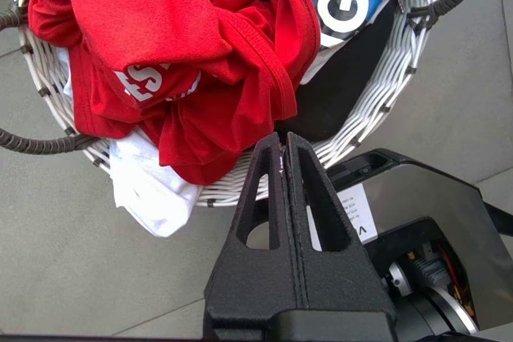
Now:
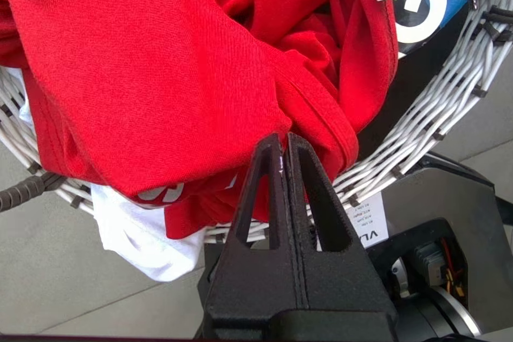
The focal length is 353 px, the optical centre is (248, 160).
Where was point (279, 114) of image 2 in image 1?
[221, 39]
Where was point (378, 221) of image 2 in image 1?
[364, 216]
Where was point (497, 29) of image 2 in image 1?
[415, 22]
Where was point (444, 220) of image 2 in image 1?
[432, 221]
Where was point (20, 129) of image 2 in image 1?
[63, 102]
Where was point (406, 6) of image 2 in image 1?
[341, 7]
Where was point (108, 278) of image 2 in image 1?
[125, 302]
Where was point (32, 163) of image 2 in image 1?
[68, 127]
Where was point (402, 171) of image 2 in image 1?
[359, 140]
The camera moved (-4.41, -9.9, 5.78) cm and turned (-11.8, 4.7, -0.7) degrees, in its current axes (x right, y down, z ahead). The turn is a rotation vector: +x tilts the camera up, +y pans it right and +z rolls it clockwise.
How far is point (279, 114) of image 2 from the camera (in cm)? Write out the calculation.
In image 1: (221, 39)
Lens distortion: small
Corrected for the turn = (221, 39) rotated by (11.8, -4.7, 0.7) degrees = (189, -52)
Disparity in y = -52 − 114 = -166 px
Pixels from centre = -52 − 160 = -212 px
Depth = (focal length × move down − pixels from centre × move ahead) / disparity = (353 × (-9.9) − (-212) × 5.78) / (-166) = (-3494.7 − (-1225.36)) / (-166) = -2269.34 / (-166) = 13.7 cm
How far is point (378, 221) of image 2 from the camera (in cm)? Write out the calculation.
In image 1: (364, 216)
Lens distortion: small
Corrected for the turn = (364, 216) rotated by (11.8, -4.7, 0.7) degrees = (331, 144)
Disparity in y = 144 − 221 = -77 px
Pixels from centre = 144 − 160 = -16 px
Depth = (focal length × move down − pixels from centre × move ahead) / disparity = (353 × (-9.9) − (-16) × 5.78) / (-77) = (-3494.7 − (-92.48)) / (-77) = -3402.22 / (-77) = 44.2 cm
